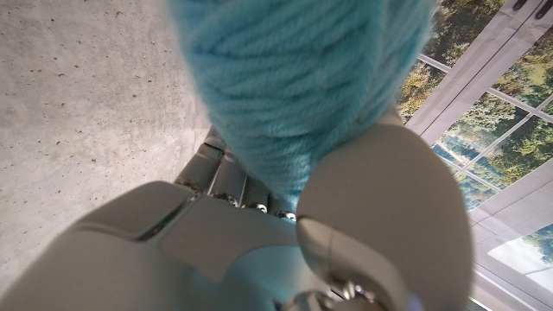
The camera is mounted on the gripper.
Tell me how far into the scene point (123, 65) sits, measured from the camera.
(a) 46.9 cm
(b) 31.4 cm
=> (a) 46.9 cm
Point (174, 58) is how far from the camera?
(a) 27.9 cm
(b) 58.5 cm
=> (b) 58.5 cm
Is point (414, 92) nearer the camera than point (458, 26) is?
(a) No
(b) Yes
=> (a) No
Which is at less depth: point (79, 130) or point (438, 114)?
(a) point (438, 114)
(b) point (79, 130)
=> (b) point (79, 130)
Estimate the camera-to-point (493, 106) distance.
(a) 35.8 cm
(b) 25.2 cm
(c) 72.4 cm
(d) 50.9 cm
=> (d) 50.9 cm
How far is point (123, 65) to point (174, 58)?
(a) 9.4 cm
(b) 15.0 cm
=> (b) 15.0 cm
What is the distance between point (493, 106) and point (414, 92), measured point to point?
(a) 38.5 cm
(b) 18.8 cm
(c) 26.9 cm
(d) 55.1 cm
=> (b) 18.8 cm
